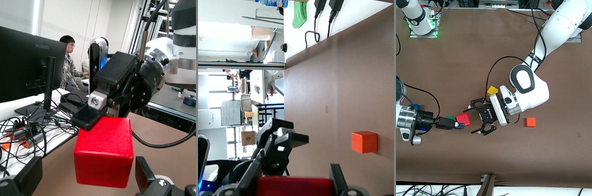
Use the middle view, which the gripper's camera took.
Relative to the camera, the orange cube at [364, 142] sits at a depth of 532 millimetres.
Checking the point at [296, 93] against the point at [383, 23], the one with less depth is the point at [383, 23].
Measured from the camera, the point at [304, 62] is 1085 millimetres away.
The point at [304, 80] appears at a camera distance of 1100 millimetres.
The real-world distance between the point at [383, 23] and the orange cube at [364, 142] is approximately 307 millimetres.
